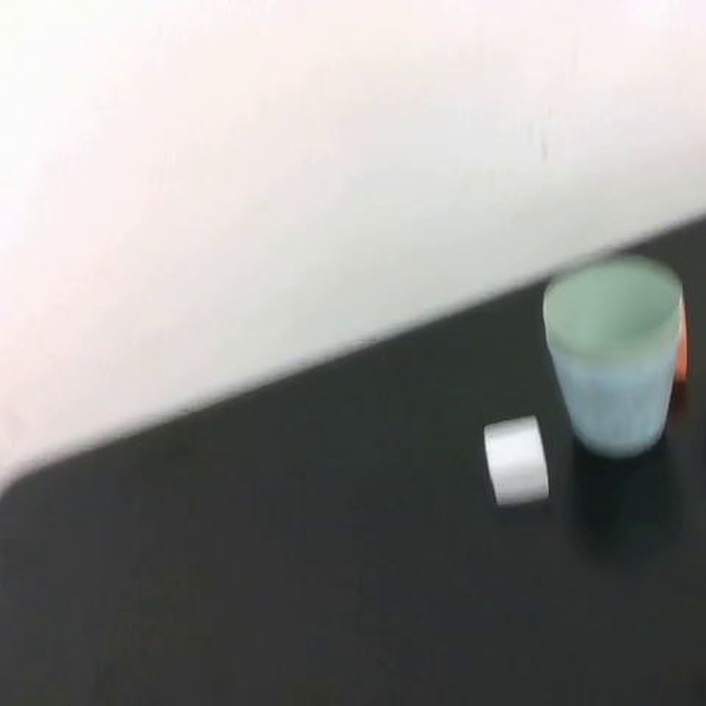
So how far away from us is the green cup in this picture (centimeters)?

55.5 cm

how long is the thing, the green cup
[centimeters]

12.3 cm

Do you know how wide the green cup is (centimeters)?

7.0 cm

